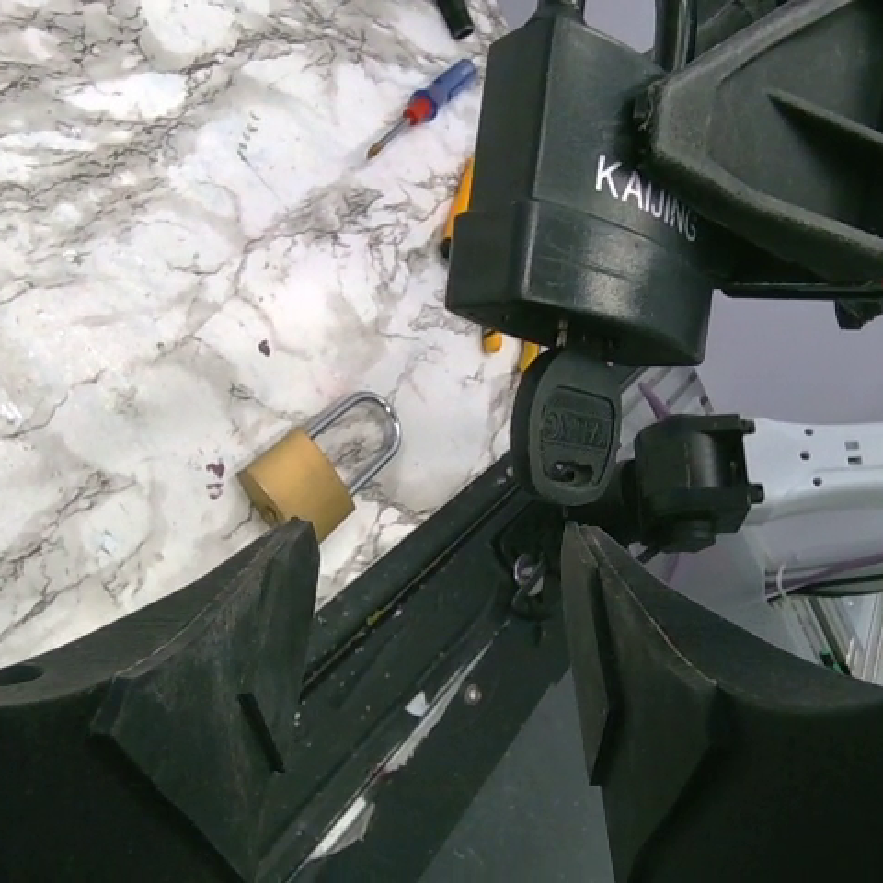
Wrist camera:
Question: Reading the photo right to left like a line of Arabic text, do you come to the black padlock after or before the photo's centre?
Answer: Before

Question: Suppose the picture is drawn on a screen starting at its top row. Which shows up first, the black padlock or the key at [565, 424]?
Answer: The black padlock

